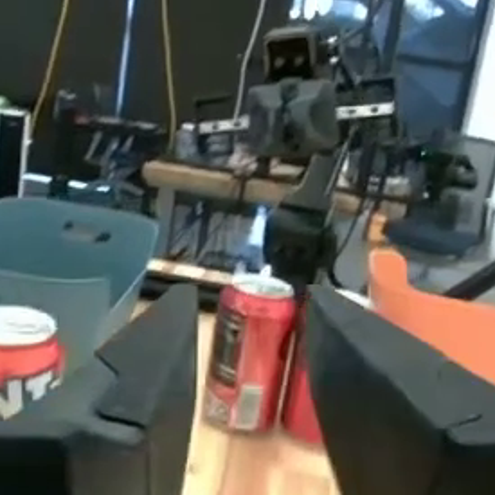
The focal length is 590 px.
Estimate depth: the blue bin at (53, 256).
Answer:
70.8 centimeters
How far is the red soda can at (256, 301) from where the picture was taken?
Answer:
46.3 centimeters
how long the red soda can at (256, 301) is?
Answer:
13.0 centimeters
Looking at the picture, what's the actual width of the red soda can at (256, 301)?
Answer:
6.1 centimeters
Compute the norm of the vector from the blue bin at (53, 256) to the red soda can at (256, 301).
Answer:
33.1 centimeters
